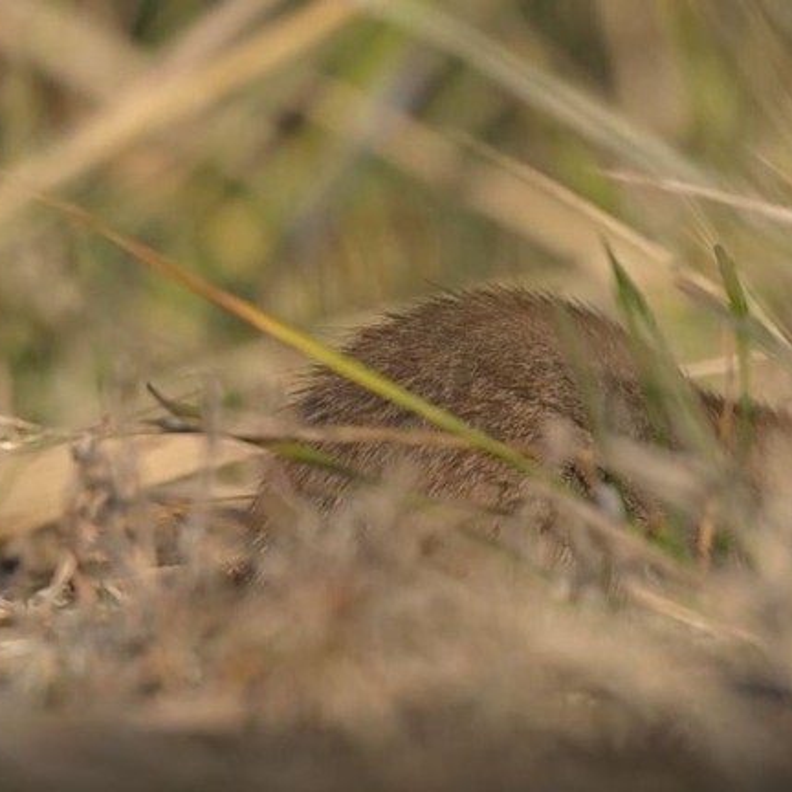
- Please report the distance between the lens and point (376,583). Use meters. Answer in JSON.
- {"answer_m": 0.515}
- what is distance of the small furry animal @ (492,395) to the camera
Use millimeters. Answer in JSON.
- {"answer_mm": 626}
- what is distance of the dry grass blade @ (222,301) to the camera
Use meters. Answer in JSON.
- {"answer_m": 0.615}
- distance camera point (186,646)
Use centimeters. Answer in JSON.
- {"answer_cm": 52.0}
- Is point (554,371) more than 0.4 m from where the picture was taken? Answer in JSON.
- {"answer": true}
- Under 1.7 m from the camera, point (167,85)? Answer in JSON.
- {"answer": true}
